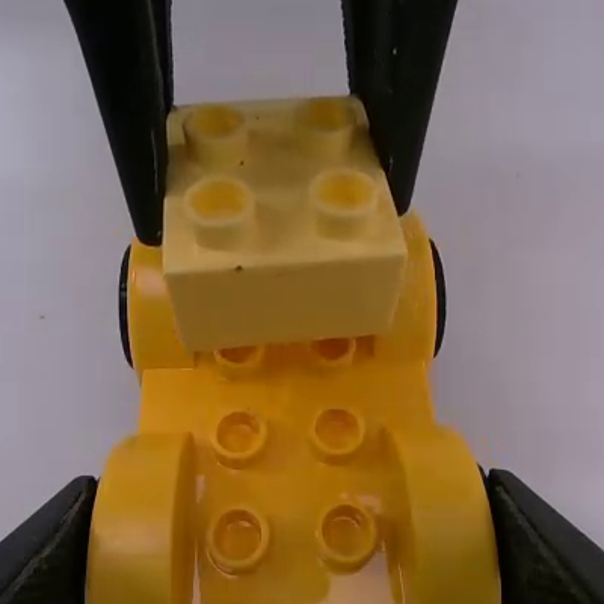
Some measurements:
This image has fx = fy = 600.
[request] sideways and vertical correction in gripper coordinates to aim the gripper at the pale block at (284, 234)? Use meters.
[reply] left 0.002 m / up 0.044 m
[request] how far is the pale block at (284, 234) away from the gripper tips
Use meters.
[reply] roughly 0.045 m
